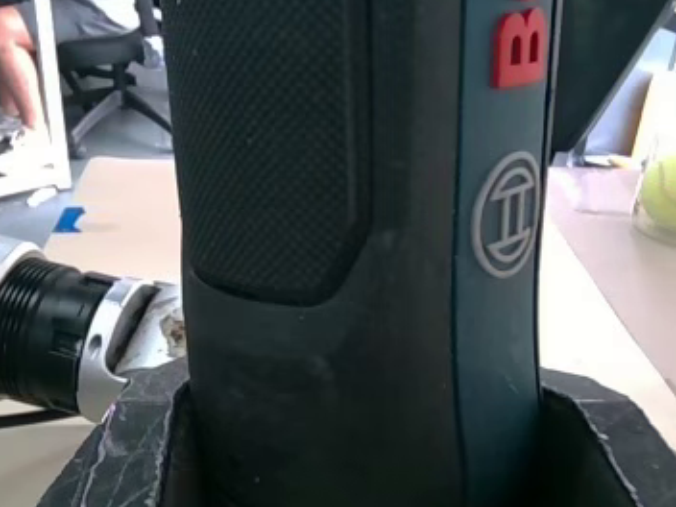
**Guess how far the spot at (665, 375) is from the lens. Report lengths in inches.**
The depth is 17.5 inches.

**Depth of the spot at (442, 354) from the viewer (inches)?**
About 2.7 inches from the camera.

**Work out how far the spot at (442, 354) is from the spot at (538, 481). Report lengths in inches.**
Somewhere around 1.0 inches.

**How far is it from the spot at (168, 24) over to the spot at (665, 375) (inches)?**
17.3 inches

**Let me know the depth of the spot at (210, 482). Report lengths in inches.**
3.1 inches from the camera.

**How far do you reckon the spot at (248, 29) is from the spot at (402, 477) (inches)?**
Straight line: 1.7 inches.

